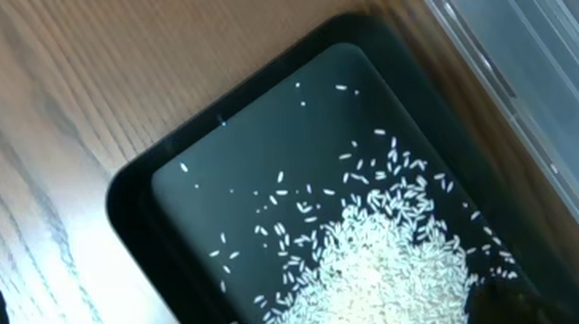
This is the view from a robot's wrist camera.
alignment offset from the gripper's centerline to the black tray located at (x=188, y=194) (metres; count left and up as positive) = (0.027, -0.110)
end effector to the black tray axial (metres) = 0.201
